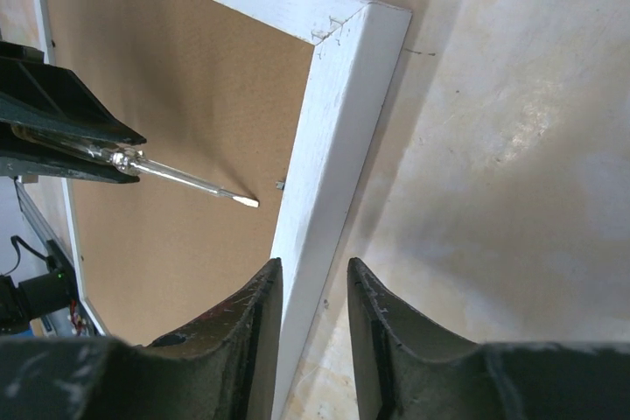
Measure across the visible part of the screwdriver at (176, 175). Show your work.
Real size: about 11.5 cm
Edges: (39, 130), (258, 203)
Apparent size = sqrt((258 - 39)^2 + (203 - 130)^2) = 231 px
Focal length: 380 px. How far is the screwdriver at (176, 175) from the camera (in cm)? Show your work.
Distance from the camera = focal length * real size / apparent size = 380 * 11.5 / 231 = 18.9 cm
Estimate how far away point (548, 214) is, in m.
0.12
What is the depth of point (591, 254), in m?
0.11
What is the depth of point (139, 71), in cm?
26.6
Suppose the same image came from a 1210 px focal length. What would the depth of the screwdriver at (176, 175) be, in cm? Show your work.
Distance from the camera = focal length * real size / apparent size = 1210 * 11.5 / 231 = 60.2 cm
